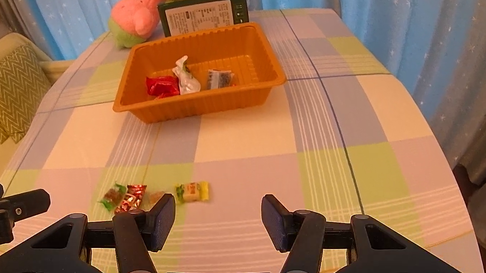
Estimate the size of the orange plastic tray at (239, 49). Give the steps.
Real size ≈ 27.4 cm
Edges: (118, 87), (277, 59)
Size in pixels = sqrt((277 - 118)^2 + (87 - 59)^2) = 161 px
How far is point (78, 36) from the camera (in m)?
1.230
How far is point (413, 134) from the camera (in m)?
0.345
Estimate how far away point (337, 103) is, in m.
0.423
